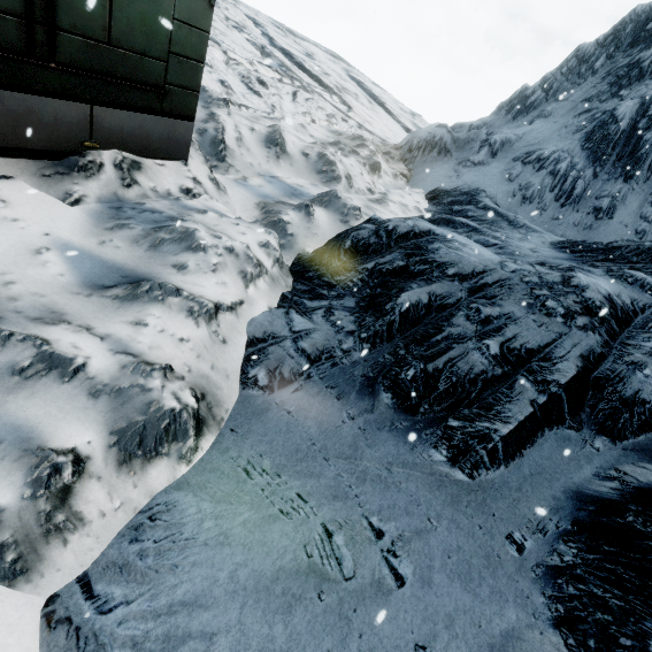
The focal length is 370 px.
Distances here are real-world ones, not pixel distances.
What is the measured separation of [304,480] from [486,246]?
8.79 meters

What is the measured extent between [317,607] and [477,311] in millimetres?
4059

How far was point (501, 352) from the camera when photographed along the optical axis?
4.78 meters

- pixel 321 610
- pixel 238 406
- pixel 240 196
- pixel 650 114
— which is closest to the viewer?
pixel 321 610

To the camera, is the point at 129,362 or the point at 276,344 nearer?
the point at 129,362

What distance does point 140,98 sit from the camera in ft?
18.3

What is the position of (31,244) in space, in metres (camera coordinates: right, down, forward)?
(-3.44, -0.96, 4.16)

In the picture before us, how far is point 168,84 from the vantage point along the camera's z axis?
18.9ft

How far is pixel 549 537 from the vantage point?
3495 millimetres

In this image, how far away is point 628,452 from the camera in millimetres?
4268

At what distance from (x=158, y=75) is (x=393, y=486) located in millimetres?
6659

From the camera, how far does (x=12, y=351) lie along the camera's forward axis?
9.57 feet

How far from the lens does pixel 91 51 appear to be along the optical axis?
15.6 feet

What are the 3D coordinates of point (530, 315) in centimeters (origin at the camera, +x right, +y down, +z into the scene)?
(298, -16, 547)

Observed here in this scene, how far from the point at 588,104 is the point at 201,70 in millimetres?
19469

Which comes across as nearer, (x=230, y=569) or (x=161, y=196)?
(x=230, y=569)

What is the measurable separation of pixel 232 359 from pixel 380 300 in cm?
238

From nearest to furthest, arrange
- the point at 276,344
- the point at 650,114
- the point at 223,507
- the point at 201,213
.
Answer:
1. the point at 223,507
2. the point at 276,344
3. the point at 201,213
4. the point at 650,114

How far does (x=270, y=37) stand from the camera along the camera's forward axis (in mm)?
26787

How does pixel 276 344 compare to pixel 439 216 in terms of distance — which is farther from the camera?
pixel 439 216

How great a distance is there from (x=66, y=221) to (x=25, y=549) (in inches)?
155

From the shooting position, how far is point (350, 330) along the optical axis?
16.6 feet

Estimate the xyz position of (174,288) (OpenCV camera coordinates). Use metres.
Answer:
(-1.67, -0.42, 3.97)
